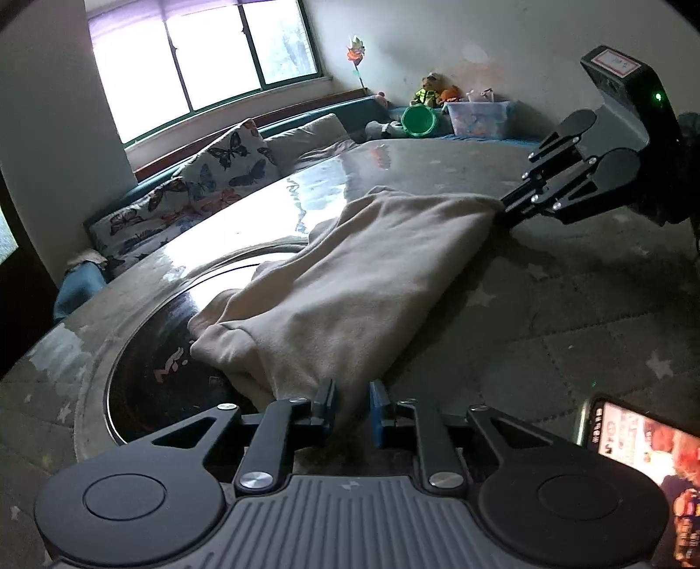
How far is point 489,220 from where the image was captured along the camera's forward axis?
10.04 inches

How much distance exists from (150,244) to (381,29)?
2359 mm

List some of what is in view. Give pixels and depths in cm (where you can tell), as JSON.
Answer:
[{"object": "toy box", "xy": [479, 116], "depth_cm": 164.1}, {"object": "window bench", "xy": [359, 113]}]

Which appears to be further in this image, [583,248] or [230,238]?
[230,238]

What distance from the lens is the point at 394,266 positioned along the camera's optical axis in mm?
229

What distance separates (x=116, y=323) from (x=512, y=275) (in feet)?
1.450

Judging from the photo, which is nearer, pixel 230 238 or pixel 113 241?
pixel 230 238

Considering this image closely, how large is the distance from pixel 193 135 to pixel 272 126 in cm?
76.6

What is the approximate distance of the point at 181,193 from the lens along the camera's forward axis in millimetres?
1538

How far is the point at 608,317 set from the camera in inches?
6.79

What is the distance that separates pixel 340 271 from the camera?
0.248 metres

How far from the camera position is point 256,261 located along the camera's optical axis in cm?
36.3

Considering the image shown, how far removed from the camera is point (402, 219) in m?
0.279

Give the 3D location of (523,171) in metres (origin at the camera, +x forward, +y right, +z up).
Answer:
(0.394, 0.246, 0.198)

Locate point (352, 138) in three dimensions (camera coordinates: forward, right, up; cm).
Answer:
(211.9, 0.2, 122.5)

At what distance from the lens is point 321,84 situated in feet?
8.579

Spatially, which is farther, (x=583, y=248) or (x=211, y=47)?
(x=211, y=47)

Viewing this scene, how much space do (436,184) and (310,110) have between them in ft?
7.816
